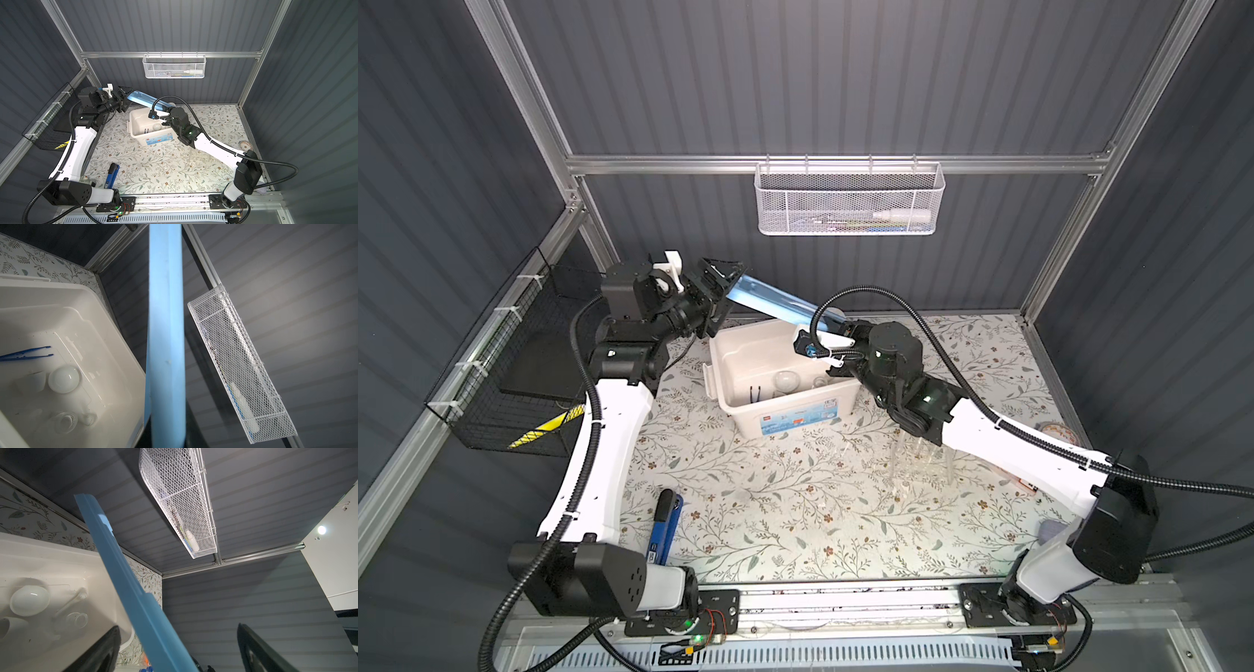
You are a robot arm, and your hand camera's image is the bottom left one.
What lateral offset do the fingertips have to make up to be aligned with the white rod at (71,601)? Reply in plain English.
Relative to the jaws, the side-to-side position of the white rod at (71,601) is 12.8 in to the left.

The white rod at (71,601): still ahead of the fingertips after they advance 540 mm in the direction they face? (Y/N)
N

